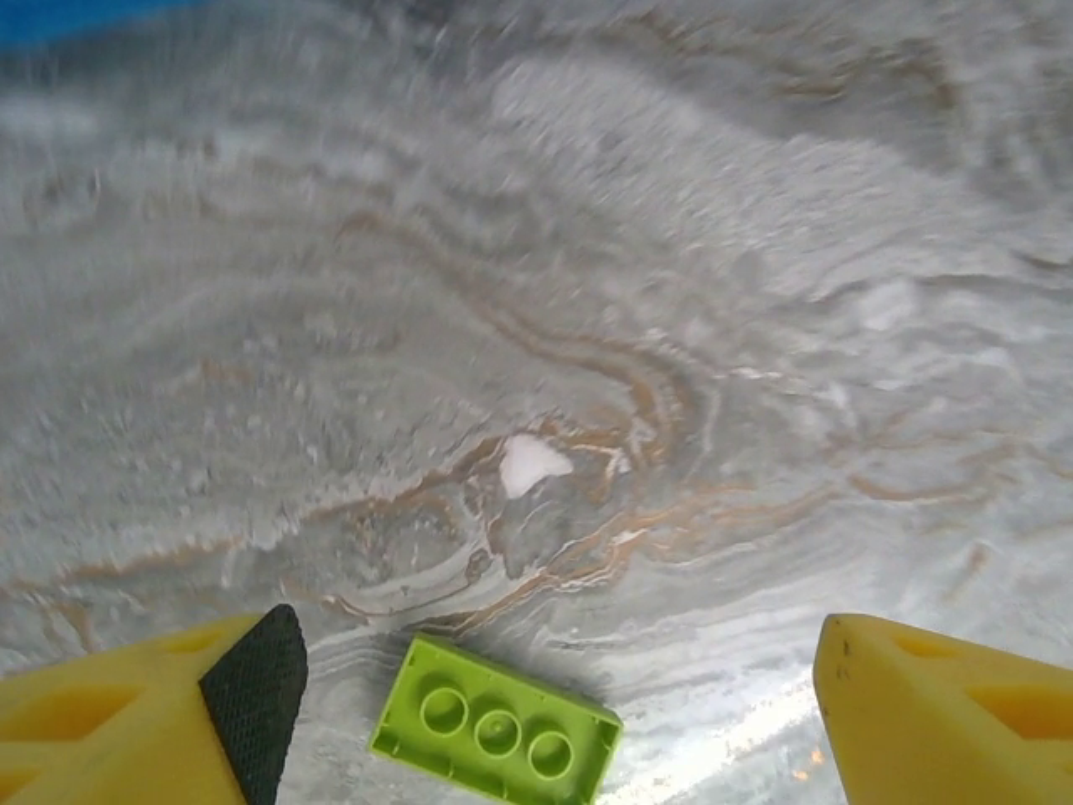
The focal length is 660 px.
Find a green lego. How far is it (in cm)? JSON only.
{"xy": [512, 738], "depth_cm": 18.2}
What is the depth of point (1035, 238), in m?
0.233
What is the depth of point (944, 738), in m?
0.063
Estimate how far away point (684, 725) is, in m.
0.199
